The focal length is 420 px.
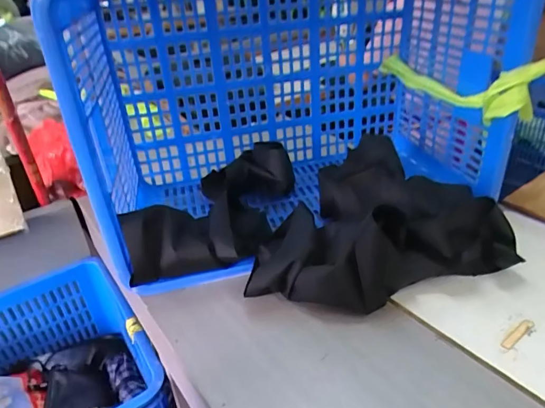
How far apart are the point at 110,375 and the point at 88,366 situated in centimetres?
10.1

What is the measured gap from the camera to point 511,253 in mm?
565

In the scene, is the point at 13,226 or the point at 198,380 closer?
the point at 198,380

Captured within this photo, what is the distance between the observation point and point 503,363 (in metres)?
0.467

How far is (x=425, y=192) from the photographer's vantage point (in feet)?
2.158

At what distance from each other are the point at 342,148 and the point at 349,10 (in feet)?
0.910

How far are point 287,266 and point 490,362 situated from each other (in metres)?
0.257

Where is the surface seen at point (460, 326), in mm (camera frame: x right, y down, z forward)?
(232, 151, 514)

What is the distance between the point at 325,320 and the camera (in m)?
0.541

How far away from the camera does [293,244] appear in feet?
1.918

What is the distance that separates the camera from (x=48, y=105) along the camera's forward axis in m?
1.117

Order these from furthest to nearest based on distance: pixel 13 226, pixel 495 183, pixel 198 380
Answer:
pixel 13 226
pixel 495 183
pixel 198 380

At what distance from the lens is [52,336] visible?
3.010 ft

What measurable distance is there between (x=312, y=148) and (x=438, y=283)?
42.0 centimetres

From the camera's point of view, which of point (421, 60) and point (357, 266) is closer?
point (357, 266)

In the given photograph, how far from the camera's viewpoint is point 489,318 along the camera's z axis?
52.0cm

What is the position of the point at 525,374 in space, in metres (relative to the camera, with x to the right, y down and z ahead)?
(0.276, 0.186, 0.455)

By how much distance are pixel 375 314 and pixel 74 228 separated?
66.8cm

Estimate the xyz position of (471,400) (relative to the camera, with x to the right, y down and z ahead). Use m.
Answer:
(0.209, 0.206, 0.437)

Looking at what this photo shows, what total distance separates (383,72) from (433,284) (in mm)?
473

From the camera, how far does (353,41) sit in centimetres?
81.2

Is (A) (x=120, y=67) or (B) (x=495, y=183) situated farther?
(A) (x=120, y=67)

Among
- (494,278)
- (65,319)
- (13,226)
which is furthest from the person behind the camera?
(65,319)
